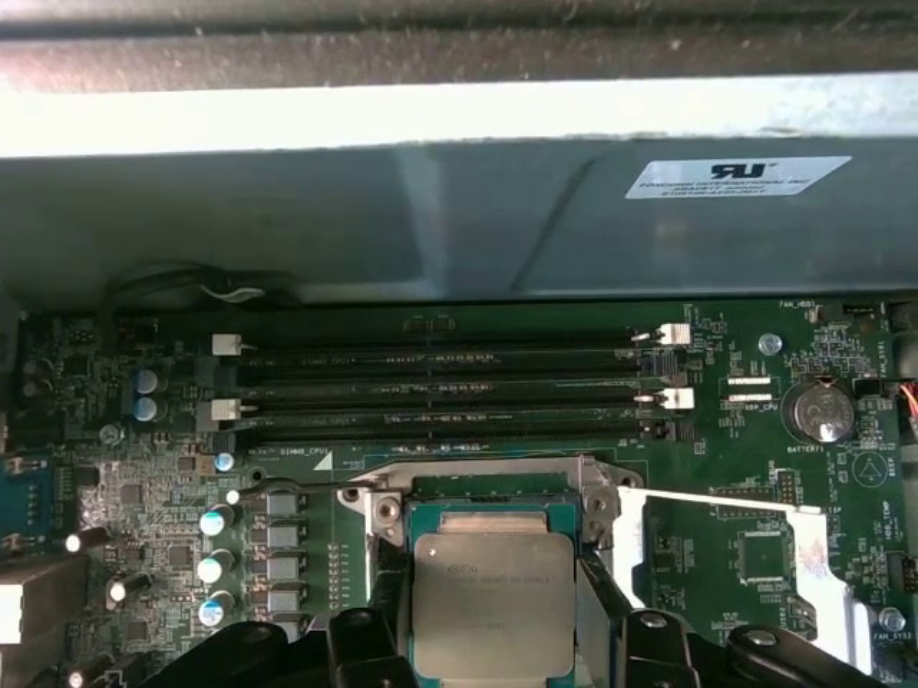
Prompt: Jaw opening for the coin battery? Measure in inches.
Response: 0.9 inches

Prompt: Of the coin battery and the cpu, which has the smaller depth?
Response: the cpu

